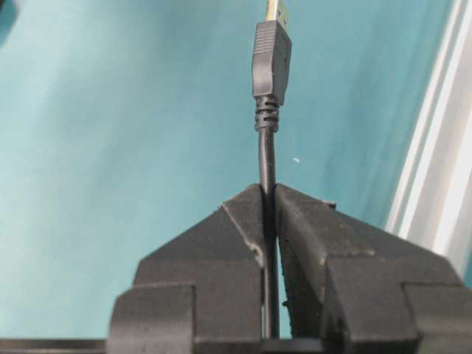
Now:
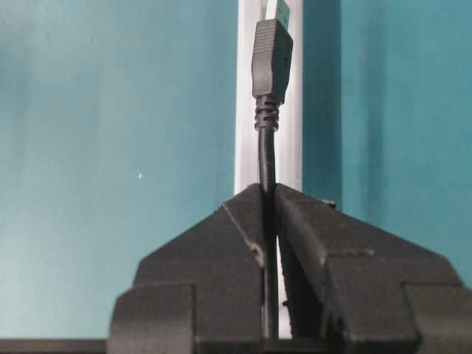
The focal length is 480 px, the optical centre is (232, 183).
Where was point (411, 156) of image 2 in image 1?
out of view
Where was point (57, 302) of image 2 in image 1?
hidden
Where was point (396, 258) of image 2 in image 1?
on the gripper
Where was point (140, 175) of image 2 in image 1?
[296, 159]
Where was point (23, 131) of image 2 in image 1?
[188, 77]
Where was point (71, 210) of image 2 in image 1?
[217, 171]
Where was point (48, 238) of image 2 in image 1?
[186, 192]
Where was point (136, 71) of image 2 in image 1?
[319, 54]
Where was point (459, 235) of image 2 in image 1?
out of view
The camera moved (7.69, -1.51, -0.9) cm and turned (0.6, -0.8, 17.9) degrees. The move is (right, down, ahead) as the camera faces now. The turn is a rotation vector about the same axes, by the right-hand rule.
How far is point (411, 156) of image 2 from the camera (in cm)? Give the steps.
Match in image 1: out of view, so can't triangulate
Depth: about 22.9 cm
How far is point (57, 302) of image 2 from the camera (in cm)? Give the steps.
Match in image 1: hidden, so can't triangulate
Depth: about 23.7 cm
